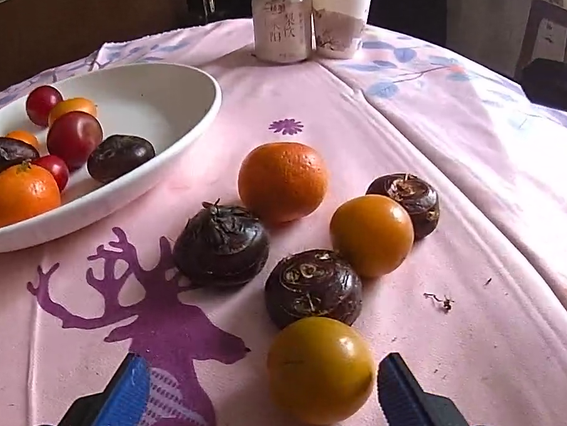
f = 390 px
Shifting my gaze from the large dimpled orange at (281, 182) to the smooth yellow-orange fruit at (372, 236) in this shot, do my eyes move right or left? Right.
Would the large dimpled orange at (281, 182) need a longer hook than the paper cup to pull it in to the camera? No.
Should I advise someone starting from the large dimpled orange at (281, 182) to search to the left in the image for the smooth yellow-orange fruit at (372, 236)? No.
For which would a laser rangefinder at the camera measure a shorter light flight time: the paper cup or the smooth yellow-orange fruit at (372, 236)? The smooth yellow-orange fruit.
